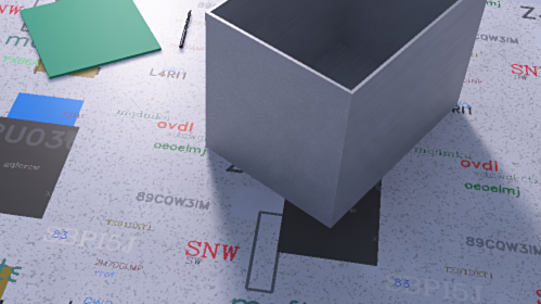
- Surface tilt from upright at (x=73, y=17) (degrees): 90
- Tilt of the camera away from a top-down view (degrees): 44
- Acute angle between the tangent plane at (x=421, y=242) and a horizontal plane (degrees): 0
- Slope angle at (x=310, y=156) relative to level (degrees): 90
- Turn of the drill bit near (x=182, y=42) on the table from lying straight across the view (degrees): 85
